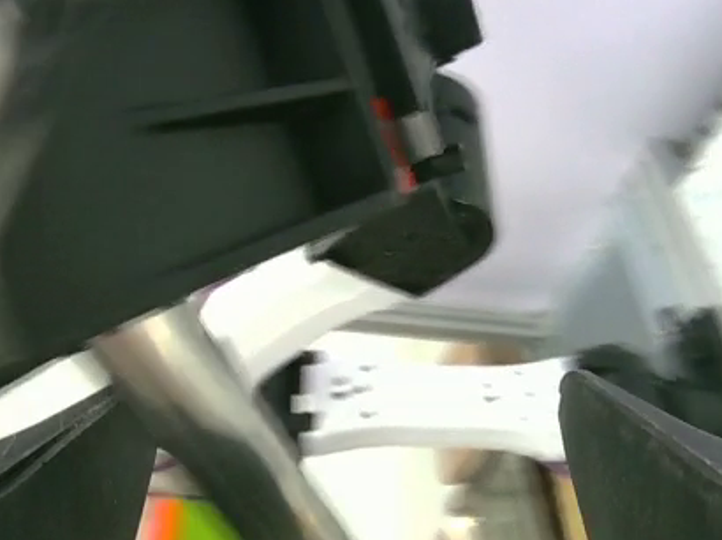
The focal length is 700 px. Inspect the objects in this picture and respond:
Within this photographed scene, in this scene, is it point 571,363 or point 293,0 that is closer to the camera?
point 293,0

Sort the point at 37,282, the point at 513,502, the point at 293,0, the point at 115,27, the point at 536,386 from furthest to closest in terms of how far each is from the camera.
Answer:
the point at 513,502, the point at 536,386, the point at 293,0, the point at 115,27, the point at 37,282

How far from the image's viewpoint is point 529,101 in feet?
2.122

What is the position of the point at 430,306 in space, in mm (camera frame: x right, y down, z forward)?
(87, 47, 867)

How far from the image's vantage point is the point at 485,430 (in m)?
0.477

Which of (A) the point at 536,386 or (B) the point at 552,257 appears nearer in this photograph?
(A) the point at 536,386

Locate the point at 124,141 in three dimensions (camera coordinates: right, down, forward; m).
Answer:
(-0.031, -0.017, 0.091)

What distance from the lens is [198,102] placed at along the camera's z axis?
0.104m

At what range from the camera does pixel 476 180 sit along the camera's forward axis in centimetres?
25.7

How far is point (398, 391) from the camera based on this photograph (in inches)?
18.99

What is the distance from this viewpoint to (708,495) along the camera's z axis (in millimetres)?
84

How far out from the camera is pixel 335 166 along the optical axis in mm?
130

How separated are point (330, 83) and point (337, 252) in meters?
0.155

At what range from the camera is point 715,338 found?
1.815ft

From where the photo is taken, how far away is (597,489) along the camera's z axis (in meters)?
0.123

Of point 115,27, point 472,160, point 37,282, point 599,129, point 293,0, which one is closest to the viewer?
point 37,282

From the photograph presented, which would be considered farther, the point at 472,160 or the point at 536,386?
the point at 536,386

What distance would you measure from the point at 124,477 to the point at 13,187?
0.069m

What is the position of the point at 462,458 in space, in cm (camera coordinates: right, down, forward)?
(14.1, 26.2, 95.3)

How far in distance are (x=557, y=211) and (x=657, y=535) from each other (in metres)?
0.697

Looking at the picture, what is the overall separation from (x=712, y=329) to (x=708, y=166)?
0.488 ft

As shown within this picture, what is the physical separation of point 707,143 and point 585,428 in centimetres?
56.9

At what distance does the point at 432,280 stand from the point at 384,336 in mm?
601
